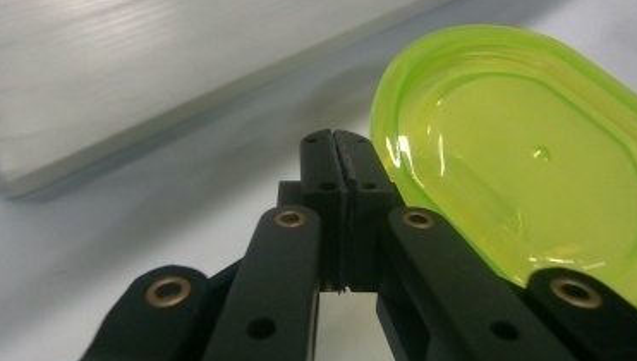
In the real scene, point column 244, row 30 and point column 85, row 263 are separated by 12.2 centimetres, point to point.
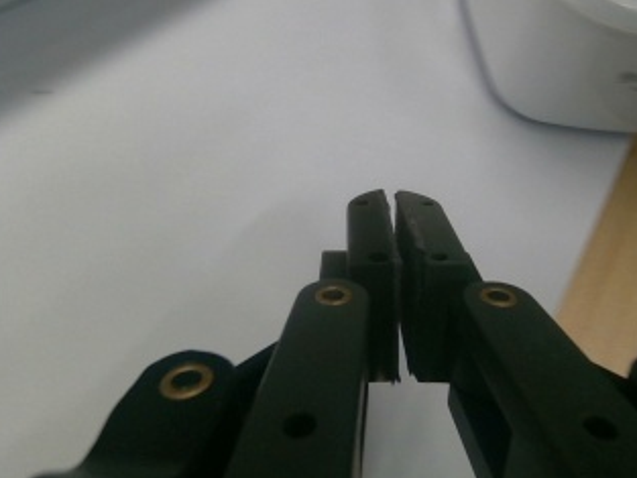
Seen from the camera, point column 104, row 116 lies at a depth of 16.9 centimetres.
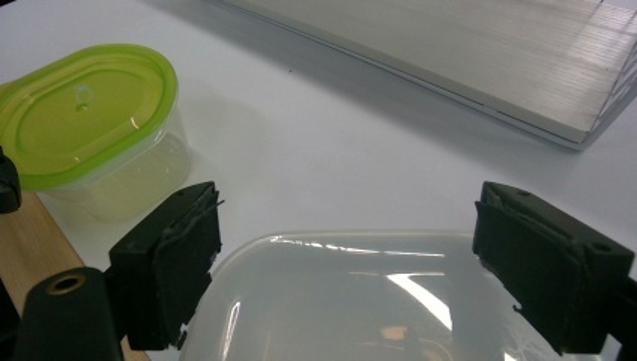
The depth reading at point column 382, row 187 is 20.3 centimetres.
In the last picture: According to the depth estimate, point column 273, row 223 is 19.5 centimetres from the camera.
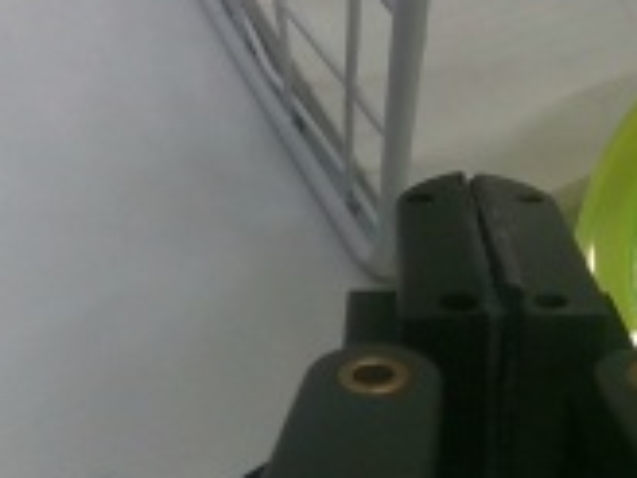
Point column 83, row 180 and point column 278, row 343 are 5.4 centimetres apart.
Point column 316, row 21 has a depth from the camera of 18.4 centimetres.
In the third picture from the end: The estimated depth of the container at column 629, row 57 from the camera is 16.9 centimetres.
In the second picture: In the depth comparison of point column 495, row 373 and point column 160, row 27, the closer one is point column 495, row 373.
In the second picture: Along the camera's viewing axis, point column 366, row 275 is 8.6 centimetres out.
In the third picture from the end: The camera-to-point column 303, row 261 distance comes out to 15.1 centimetres.
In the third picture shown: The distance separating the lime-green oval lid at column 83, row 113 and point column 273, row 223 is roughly 11.7 centimetres.
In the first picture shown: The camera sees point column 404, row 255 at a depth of 7.0 centimetres.
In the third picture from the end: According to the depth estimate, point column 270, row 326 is 13.9 centimetres from the camera.
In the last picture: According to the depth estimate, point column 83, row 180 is 17.6 centimetres from the camera.
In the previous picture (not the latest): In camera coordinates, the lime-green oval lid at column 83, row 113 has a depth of 17.1 centimetres.
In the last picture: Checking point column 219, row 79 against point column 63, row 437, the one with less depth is point column 63, row 437.
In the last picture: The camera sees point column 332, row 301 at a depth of 16.1 centimetres.
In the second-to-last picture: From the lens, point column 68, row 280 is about 6.2 centimetres away.
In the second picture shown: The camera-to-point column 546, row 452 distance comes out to 4.8 centimetres.
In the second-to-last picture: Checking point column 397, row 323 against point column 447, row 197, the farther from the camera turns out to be point column 447, row 197.
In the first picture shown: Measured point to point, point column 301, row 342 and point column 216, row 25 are 16.4 centimetres apart.
